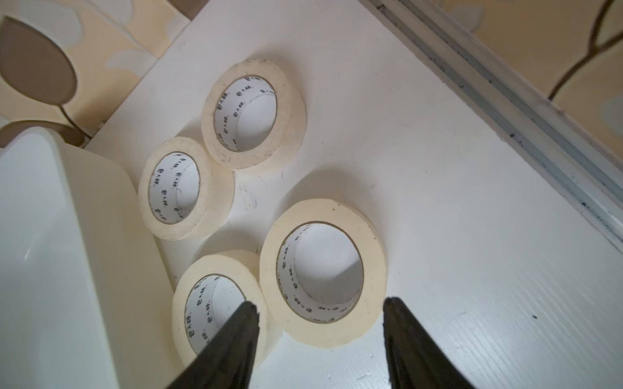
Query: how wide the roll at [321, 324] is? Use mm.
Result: 113
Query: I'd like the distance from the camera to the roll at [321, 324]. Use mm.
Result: 185
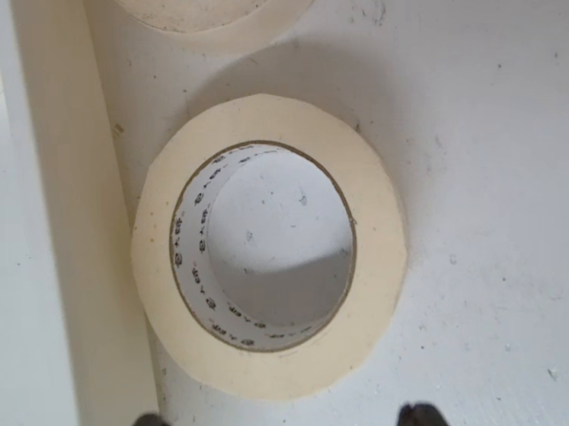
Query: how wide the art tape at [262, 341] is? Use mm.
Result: 114
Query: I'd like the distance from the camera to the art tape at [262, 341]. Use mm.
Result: 218
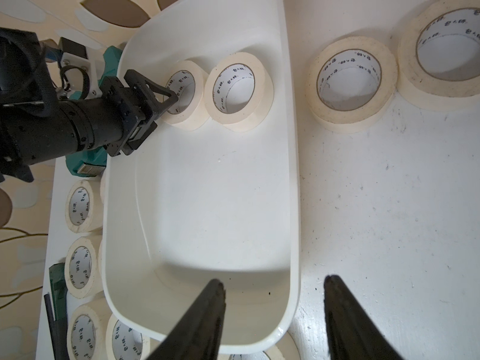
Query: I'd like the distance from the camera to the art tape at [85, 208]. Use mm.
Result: 470
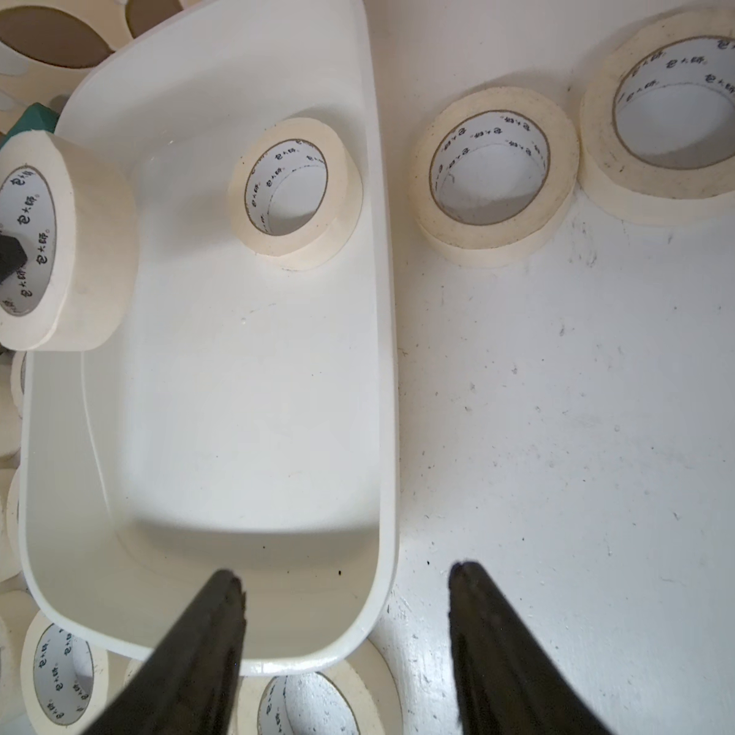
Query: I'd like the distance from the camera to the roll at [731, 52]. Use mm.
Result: 249
